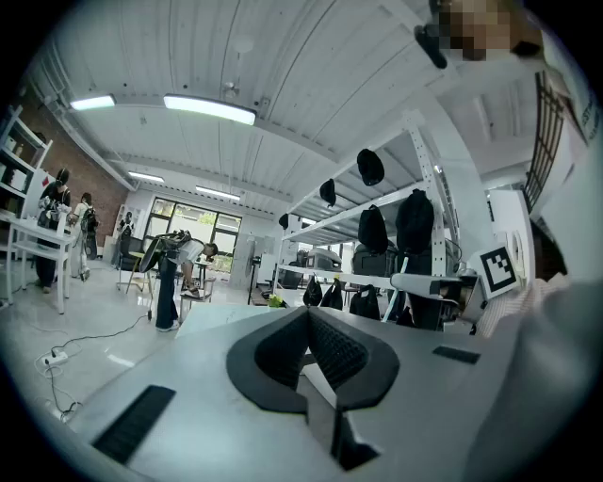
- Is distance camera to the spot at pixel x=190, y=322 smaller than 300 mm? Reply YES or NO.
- NO
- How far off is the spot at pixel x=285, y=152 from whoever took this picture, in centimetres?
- The depth is 230.7 cm.
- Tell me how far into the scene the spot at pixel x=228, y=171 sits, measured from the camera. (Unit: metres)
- 2.967 m from the camera.
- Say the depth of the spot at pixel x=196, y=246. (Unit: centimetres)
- It's 157.3 cm away.
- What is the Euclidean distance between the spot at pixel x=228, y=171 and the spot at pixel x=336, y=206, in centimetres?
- It comes to 275.9 cm.
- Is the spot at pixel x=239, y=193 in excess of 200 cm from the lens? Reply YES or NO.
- YES
